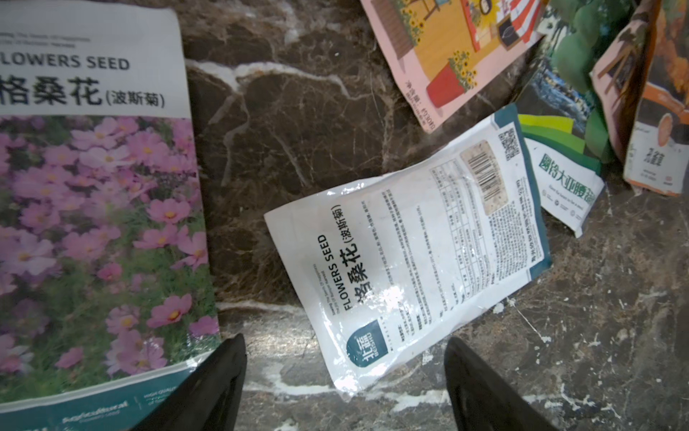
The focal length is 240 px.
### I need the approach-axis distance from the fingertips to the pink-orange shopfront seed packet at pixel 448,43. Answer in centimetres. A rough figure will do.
11 centimetres

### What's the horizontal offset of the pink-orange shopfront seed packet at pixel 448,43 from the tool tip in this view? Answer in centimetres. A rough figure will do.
Right 7 centimetres

